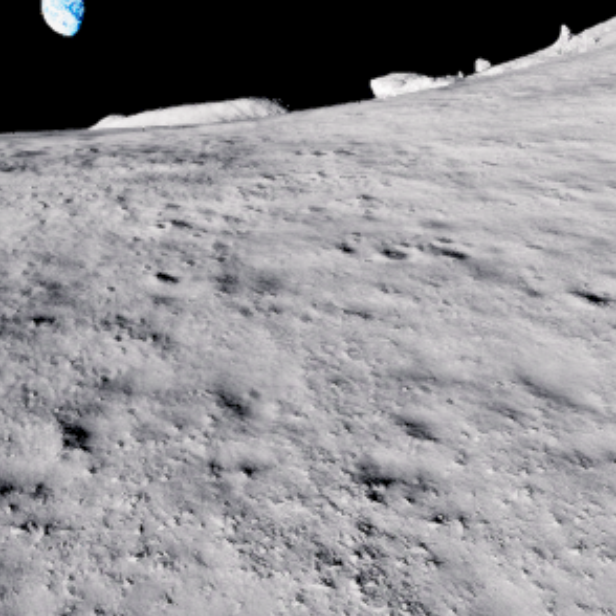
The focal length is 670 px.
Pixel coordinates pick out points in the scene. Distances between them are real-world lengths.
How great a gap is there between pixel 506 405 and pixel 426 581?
301 centimetres

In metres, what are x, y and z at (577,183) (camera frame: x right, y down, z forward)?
(7.05, -3.30, 16.84)

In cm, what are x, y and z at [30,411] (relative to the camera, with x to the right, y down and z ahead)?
(-360, 128, 926)

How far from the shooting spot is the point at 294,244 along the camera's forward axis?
48.5 ft

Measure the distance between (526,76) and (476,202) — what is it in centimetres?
2531

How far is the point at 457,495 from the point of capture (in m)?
7.29

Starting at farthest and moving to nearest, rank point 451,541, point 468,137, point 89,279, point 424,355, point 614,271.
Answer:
point 468,137, point 89,279, point 614,271, point 424,355, point 451,541

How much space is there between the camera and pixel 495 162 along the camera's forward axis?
1976cm

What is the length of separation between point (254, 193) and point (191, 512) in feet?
43.4

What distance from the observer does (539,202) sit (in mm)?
15813

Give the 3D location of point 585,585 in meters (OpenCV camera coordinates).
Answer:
(2.48, 2.41, 6.20)

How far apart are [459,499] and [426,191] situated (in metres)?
11.8

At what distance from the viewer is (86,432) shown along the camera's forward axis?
28.7ft

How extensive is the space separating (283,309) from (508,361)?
3935mm

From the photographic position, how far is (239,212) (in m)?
17.6

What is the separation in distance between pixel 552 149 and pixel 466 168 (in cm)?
309

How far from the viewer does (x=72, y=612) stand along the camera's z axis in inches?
248

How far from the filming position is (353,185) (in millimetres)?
19150

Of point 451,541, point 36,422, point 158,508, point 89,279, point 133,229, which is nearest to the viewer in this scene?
point 451,541

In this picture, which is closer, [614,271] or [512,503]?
[512,503]

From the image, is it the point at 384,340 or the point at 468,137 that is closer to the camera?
the point at 384,340

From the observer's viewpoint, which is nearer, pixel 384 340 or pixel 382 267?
pixel 384 340

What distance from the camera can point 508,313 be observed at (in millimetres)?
10906
